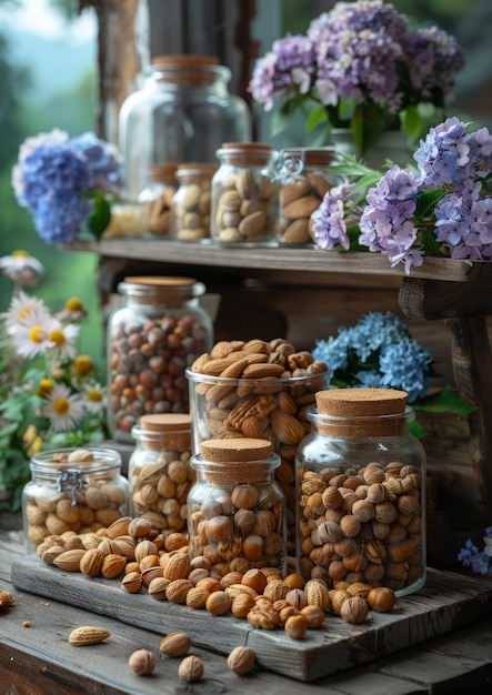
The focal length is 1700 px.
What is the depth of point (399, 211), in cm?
147.9
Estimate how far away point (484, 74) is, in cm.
212.0
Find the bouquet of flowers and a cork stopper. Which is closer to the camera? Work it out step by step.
Bouquet of flowers: at (385, 363), depth: about 161.4 cm
Cork stopper: at (362, 412), depth: about 145.3 cm
Compare the depths: 145.3 < 161.4
Closer to the camera: cork stopper
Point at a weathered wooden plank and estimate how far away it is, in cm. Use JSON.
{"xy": [283, 258], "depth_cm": 165.7}
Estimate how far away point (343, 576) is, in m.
1.457
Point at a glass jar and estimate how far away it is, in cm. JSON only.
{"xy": [260, 406], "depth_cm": 153.9}
